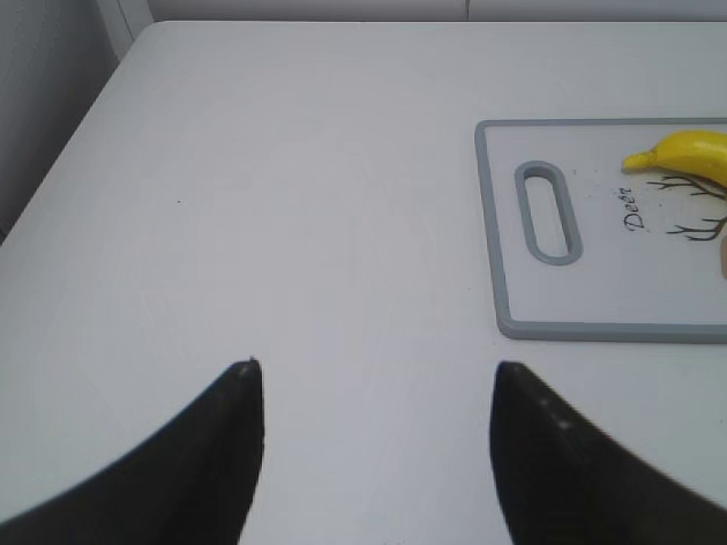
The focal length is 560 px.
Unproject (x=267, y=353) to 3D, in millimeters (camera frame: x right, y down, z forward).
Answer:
(-64, 54, 379)

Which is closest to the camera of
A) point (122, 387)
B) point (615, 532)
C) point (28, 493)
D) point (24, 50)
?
point (615, 532)

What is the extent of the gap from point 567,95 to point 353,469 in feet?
1.328

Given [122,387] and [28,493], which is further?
[122,387]

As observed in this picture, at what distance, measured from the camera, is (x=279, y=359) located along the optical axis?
1.231 feet

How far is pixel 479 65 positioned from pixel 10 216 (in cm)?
47.7

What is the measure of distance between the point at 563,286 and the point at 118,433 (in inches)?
11.97

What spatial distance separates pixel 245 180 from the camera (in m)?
0.487

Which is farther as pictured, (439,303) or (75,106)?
(75,106)

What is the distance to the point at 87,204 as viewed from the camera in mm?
477

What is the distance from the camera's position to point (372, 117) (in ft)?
1.754

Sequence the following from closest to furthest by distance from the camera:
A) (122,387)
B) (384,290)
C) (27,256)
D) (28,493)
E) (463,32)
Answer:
(28,493)
(122,387)
(384,290)
(27,256)
(463,32)

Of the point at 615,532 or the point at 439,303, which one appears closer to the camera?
the point at 615,532

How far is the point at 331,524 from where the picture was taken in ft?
1.021

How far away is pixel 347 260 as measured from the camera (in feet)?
1.397

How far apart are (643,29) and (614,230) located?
310 millimetres

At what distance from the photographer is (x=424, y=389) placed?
0.358 m

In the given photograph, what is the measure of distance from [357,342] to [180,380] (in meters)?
0.116

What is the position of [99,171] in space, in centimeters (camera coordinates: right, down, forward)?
(-23.4, -9.0, 50.4)

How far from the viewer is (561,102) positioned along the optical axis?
0.533 m

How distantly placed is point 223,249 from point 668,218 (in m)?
0.341

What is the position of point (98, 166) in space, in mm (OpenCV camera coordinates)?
(-237, -95, 508)

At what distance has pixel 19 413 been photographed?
14.11 inches
